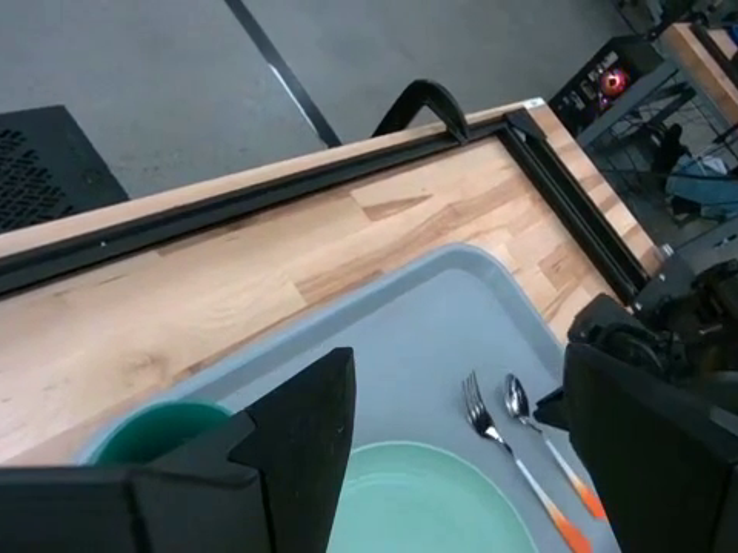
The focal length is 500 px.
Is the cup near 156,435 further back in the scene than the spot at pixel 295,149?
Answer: No
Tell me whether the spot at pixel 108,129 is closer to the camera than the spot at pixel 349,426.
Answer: No
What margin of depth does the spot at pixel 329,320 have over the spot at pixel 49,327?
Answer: About 0.082 metres
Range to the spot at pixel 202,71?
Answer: About 1.722 metres
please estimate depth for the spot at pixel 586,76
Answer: About 2.570 metres
